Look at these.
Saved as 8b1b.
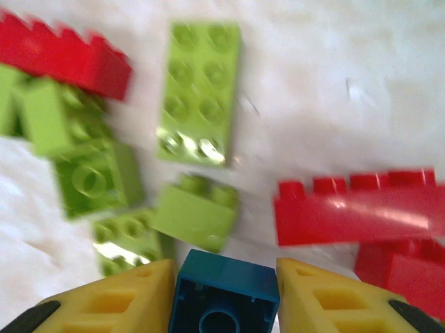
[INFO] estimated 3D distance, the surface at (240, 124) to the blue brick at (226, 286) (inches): 3.2
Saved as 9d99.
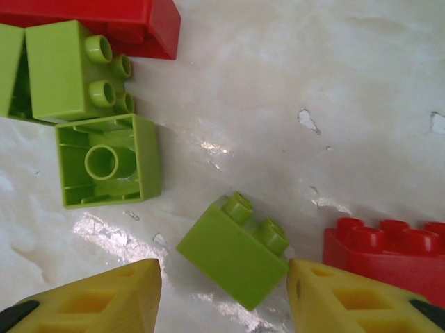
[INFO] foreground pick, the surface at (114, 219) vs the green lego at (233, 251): green lego at (233, 251)
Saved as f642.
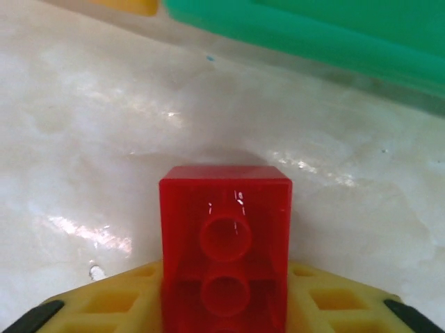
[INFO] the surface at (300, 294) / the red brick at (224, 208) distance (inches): 1.1
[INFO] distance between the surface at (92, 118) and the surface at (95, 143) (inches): 0.3
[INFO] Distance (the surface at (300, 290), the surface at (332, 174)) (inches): 1.5
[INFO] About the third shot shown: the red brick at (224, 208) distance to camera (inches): 2.7
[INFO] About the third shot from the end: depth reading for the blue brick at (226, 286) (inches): 3.1
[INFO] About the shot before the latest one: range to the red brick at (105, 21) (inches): 3.6
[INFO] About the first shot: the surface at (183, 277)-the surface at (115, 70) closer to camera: surface at (183, 277)
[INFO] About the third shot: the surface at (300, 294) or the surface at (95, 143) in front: surface at (300, 294)
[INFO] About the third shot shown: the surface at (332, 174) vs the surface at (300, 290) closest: surface at (300, 290)
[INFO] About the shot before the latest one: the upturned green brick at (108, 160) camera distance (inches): 4.5
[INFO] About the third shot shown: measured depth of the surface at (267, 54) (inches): 3.2
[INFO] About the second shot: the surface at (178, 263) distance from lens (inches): 4.7
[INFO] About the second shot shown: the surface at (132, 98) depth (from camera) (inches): 4.7
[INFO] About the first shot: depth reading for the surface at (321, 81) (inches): 5.1
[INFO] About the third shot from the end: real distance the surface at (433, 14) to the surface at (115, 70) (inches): 5.8
